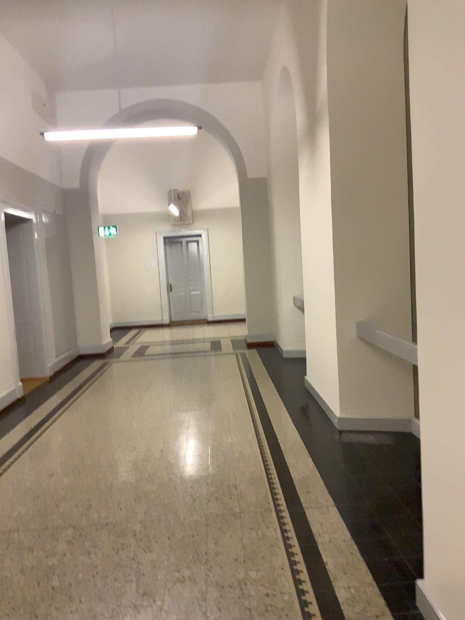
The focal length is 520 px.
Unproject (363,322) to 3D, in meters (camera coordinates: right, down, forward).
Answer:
(1.15, 0.16, 4.49)

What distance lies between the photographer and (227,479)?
3623mm

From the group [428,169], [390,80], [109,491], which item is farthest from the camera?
[390,80]

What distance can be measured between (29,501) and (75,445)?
0.87 metres

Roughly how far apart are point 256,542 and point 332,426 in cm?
185

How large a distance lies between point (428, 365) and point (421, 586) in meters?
0.89

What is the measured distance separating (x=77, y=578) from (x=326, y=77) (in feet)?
13.6

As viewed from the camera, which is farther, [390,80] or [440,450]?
[390,80]

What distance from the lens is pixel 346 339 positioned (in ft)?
14.9

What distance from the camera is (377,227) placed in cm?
438

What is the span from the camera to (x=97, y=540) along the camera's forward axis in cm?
293

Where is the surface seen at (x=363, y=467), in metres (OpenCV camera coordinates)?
(0.93, 1.16, 3.65)

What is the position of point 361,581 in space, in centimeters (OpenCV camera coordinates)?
(60, 129, 238)

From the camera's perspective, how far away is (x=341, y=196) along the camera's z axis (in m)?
4.44

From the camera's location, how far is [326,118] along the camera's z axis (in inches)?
176

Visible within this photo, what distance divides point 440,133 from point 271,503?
2.38m

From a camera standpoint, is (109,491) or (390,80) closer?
(109,491)

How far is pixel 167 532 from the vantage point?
2953 millimetres

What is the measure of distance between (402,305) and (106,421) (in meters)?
2.86

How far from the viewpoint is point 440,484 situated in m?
1.98

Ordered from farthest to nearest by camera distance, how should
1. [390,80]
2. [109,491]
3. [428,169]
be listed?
[390,80], [109,491], [428,169]

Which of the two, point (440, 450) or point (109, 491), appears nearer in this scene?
point (440, 450)

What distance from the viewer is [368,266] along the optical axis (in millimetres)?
4426
